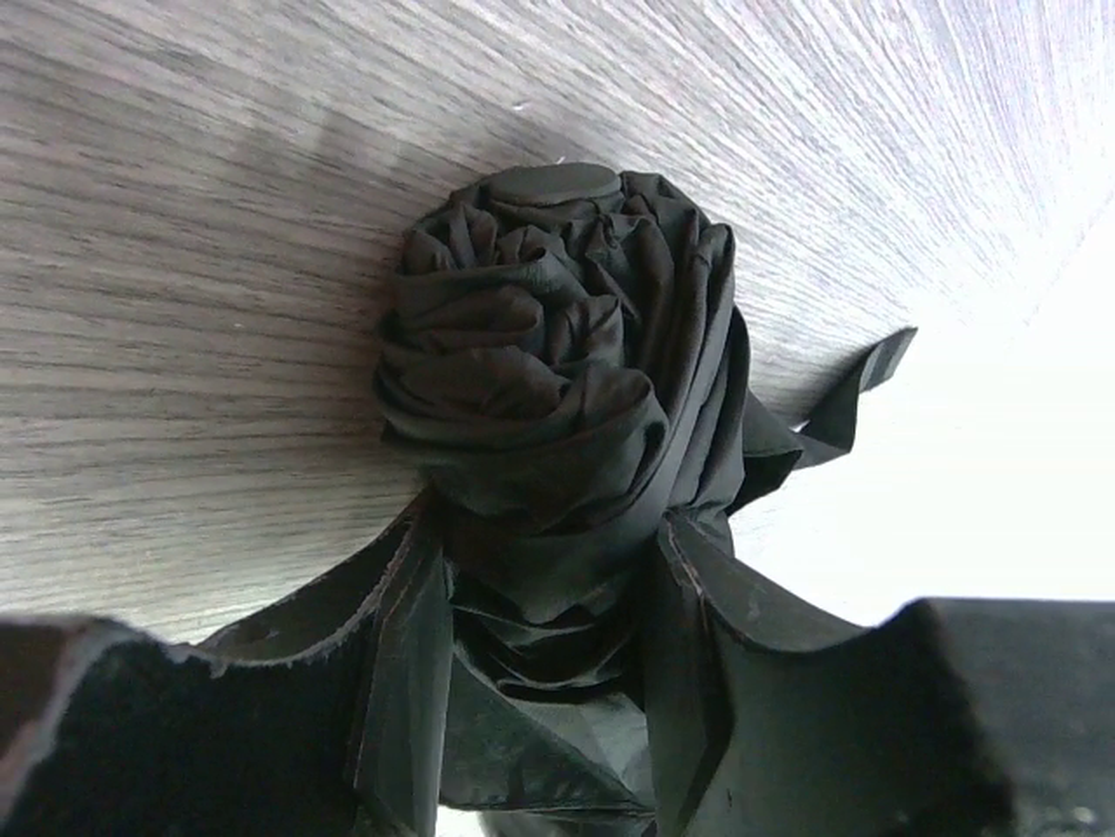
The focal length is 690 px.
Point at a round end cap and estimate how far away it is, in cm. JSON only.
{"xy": [554, 182], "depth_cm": 12.0}
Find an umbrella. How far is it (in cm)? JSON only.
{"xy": [558, 349], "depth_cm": 10.7}
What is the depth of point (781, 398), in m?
0.27
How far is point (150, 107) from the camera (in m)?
0.08
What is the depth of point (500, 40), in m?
0.11
